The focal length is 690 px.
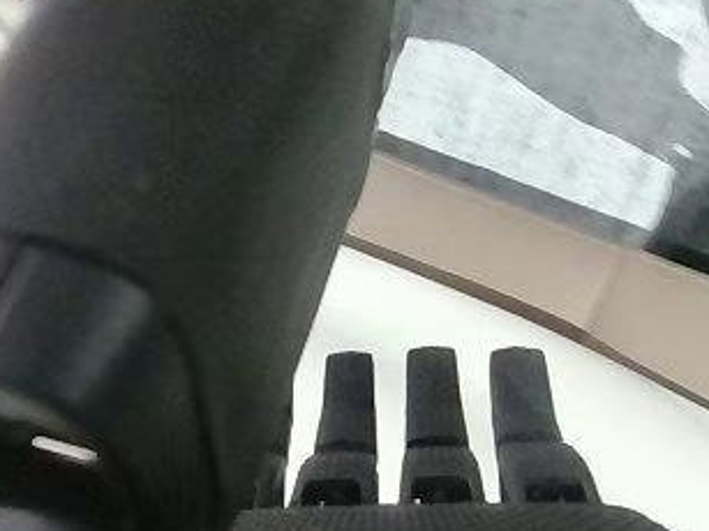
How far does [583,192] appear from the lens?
2.109ft

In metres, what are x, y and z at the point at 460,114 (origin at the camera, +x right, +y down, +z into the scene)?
(0.099, -0.141, 0.679)

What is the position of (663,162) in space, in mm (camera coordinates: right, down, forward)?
(264, -86, 624)

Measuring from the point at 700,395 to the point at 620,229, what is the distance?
236 millimetres

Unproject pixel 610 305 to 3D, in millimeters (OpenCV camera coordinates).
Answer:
(161, 26, 446)

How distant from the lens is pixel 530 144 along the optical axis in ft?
2.160

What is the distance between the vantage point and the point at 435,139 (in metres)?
0.686

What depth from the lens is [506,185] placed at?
665 millimetres

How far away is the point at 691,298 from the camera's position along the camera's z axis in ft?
1.423

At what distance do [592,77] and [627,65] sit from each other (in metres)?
0.028

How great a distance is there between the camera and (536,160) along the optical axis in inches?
25.82

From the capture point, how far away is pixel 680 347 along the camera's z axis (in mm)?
432

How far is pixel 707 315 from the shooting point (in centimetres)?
43.0

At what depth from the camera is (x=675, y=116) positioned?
2.038 ft
